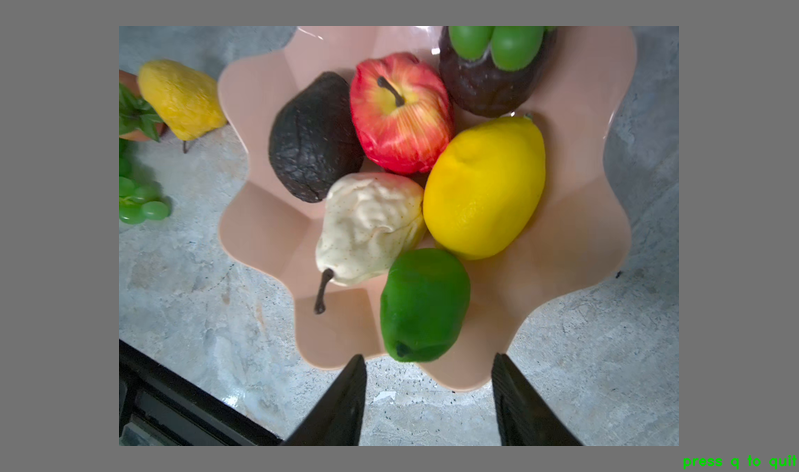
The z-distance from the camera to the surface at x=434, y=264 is 12.5 centimetres.
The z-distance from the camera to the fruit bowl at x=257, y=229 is 18.0 centimetres.
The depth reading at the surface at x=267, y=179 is 18.8 centimetres.
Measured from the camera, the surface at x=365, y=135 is 13.6 centimetres away.
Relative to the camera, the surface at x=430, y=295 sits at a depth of 11.3 centimetres.
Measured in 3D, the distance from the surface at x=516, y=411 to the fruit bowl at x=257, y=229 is 18.2 centimetres.
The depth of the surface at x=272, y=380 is 24.8 centimetres.
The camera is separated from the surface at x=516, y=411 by 6.8 centimetres.
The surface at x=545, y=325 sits 16.9 centimetres from the camera.
